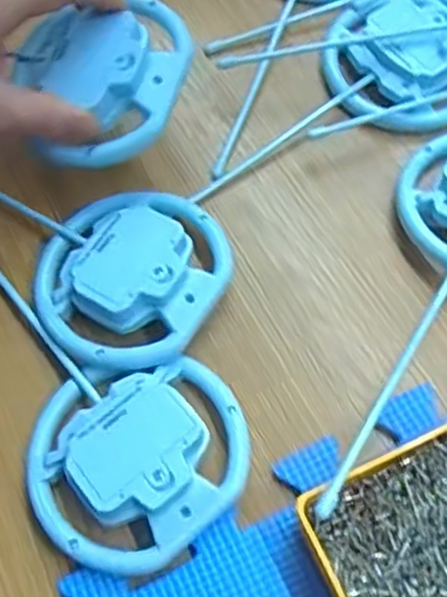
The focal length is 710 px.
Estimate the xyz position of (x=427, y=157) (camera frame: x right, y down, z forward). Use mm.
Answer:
(120, -83, 413)

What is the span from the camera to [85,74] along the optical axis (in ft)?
1.170

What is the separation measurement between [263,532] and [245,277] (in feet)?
0.432

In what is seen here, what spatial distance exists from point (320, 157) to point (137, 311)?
16.0 cm

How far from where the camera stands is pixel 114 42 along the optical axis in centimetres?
35.7

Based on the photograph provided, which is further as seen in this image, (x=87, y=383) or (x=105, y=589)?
(x=87, y=383)

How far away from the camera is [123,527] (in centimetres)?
34.0

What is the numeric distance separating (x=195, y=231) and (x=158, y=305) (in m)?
0.055

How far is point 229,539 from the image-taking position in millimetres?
337

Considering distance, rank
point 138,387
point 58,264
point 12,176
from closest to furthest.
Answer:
point 138,387, point 58,264, point 12,176

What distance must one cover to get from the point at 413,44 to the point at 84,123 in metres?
0.211

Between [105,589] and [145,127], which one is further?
[145,127]

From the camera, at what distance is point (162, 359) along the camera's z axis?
360 millimetres

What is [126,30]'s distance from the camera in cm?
35.8

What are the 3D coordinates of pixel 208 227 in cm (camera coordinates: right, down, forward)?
(-0.8, -3.9, 39.1)

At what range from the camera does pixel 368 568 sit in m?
0.305

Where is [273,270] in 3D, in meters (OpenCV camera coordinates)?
(0.028, -0.016, 0.397)

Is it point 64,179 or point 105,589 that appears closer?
point 105,589

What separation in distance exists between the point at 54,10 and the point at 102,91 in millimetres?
48

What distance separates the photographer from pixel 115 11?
365 millimetres

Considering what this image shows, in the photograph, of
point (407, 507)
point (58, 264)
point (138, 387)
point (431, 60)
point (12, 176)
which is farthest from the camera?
point (12, 176)

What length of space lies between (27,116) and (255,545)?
231 mm

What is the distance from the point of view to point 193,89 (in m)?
0.429
